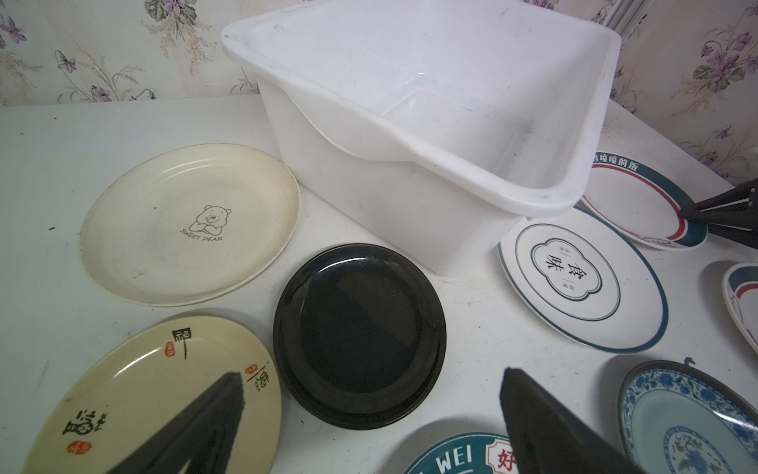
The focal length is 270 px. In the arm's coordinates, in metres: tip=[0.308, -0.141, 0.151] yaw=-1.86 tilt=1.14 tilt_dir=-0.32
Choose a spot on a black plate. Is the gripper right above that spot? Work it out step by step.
Black plate: at (359, 321)
Where the gripper would land: (358, 425)
Error right in the picture: about -0.001 m
Error up in the picture: about 0.076 m
Picture right, in the arm's axes = (cos(yaw), sin(yaw)) = (cos(-1.86), sin(-1.86)) = (-0.285, -0.958)
Picture up, in the arm's axes = (-sin(yaw), cos(yaw)) = (0.958, -0.285)
Move = error right * picture right + error up * picture up = -0.001 * (-0.285, -0.958) + 0.076 * (0.958, -0.285) = (0.073, -0.021) m
Target = tip + move = (0.308, -0.141) + (0.073, -0.021) = (0.381, -0.162) m
Length of the move = sqrt(0.073^2 + (-0.021)^2) = 0.076 m
Lined up (within 0.02 m)? 0.076 >= 0.02, so no
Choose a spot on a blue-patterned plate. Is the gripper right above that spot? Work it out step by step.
Blue-patterned plate: at (688, 425)
Where the gripper would land: (358, 425)
Error right in the picture: about 0.282 m
Error up in the picture: about 0.002 m
Picture right, in the arm's axes = (cos(yaw), sin(yaw)) = (cos(-1.86), sin(-1.86)) = (-0.285, -0.958)
Picture up, in the arm's axes = (-sin(yaw), cos(yaw)) = (0.958, -0.285)
Move = error right * picture right + error up * picture up = 0.282 * (-0.285, -0.958) + 0.002 * (0.958, -0.285) = (-0.078, -0.271) m
Target = tip + move = (0.308, -0.141) + (-0.078, -0.271) = (0.230, -0.412) m
Length of the move = sqrt((-0.078)^2 + (-0.271)^2) = 0.282 m
Lined up (within 0.02 m)? 0.282 >= 0.02, so no
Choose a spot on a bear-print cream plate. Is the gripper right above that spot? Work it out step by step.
Bear-print cream plate: at (193, 221)
Where the gripper would land: (358, 425)
Error right in the picture: about -0.189 m
Error up in the picture: about 0.179 m
Picture right, in the arm's axes = (cos(yaw), sin(yaw)) = (cos(-1.86), sin(-1.86)) = (-0.285, -0.958)
Picture up, in the arm's axes = (-sin(yaw), cos(yaw)) = (0.958, -0.285)
Move = error right * picture right + error up * picture up = -0.189 * (-0.285, -0.958) + 0.179 * (0.958, -0.285) = (0.225, 0.130) m
Target = tip + move = (0.308, -0.141) + (0.225, 0.130) = (0.533, -0.011) m
Length of the move = sqrt(0.225^2 + 0.130^2) = 0.260 m
Lined up (within 0.02 m)? 0.260 >= 0.02, so no
